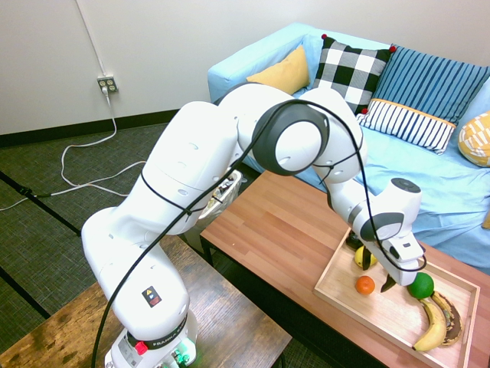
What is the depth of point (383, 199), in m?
0.686
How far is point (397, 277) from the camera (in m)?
0.763
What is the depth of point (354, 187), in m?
0.745
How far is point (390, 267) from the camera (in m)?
0.787
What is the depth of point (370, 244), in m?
0.860
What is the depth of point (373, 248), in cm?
84.9
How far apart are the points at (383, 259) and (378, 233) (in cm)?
18.6
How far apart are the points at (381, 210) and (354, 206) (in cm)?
5.9
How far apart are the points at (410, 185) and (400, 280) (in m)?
0.242
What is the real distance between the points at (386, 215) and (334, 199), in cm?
12.6
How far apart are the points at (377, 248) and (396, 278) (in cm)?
9.0
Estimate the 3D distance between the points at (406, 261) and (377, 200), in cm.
17.9
